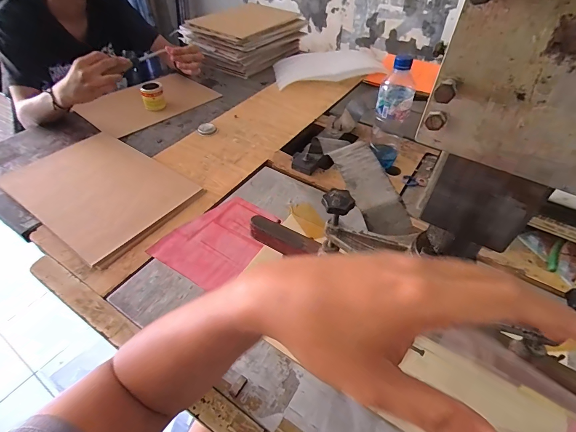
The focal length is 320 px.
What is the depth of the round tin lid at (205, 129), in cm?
78.8
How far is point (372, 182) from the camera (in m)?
0.449
